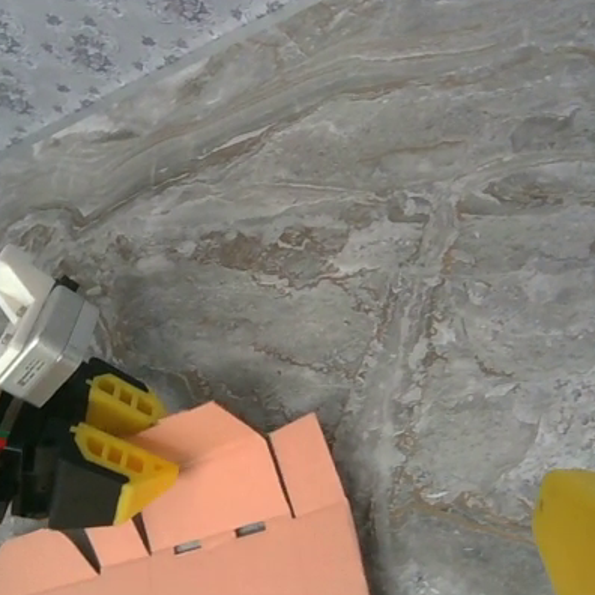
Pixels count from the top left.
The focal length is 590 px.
Query: Horizontal and vertical move so the jaws point at the salmon-orange thin-cardboard paper box at pixel column 250, row 558?
Result: Just 4 mm right and 193 mm down.
Query: How far must I push the gripper forward so the fingertips line up with the salmon-orange thin-cardboard paper box at pixel column 250, row 558?
Result: 148 mm from the fingertips.
